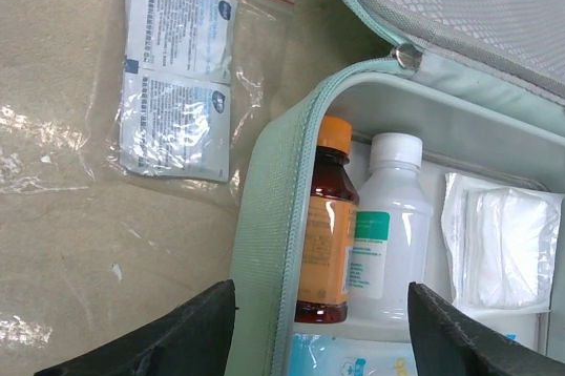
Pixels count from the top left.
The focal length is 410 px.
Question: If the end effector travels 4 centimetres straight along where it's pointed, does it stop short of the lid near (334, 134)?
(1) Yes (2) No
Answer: 1

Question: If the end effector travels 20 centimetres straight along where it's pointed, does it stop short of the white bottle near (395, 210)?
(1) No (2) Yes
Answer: 1

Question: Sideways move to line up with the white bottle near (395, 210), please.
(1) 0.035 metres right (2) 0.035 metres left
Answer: 1

